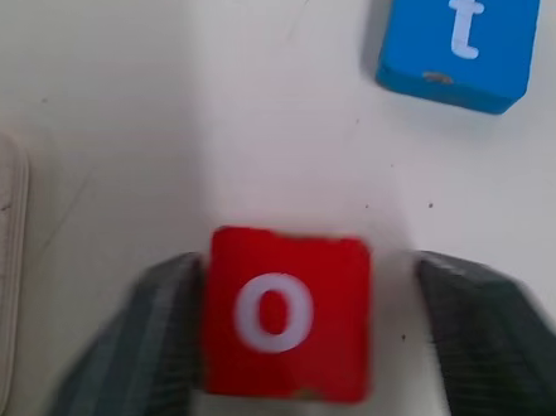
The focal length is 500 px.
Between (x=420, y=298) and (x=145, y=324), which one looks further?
(x=420, y=298)

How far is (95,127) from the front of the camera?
11.2 cm

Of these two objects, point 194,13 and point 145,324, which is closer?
point 145,324

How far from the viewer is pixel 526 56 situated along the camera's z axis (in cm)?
11.4

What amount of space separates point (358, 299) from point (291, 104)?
5.0 cm

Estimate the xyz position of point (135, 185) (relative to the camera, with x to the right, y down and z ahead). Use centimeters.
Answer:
(-3.2, -0.5, 10.9)

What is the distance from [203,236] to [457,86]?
6.5 centimetres

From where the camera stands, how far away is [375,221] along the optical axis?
112 mm

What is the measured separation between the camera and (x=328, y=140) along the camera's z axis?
0.117m

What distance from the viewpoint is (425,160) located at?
0.383 feet

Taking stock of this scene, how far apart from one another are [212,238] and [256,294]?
1.4 cm

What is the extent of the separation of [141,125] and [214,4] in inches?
1.44

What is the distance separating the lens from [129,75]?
11.7 centimetres

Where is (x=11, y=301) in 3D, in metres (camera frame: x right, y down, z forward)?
(-0.053, 0.019, 0.095)

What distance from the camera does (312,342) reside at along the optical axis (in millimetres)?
93

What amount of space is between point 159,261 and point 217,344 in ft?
0.071

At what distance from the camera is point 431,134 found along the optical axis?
11.8 centimetres

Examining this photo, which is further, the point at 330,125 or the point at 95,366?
the point at 330,125

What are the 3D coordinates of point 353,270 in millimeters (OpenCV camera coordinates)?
(14, 12, 96)

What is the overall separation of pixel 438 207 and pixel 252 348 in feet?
0.172

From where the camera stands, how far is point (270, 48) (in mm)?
122
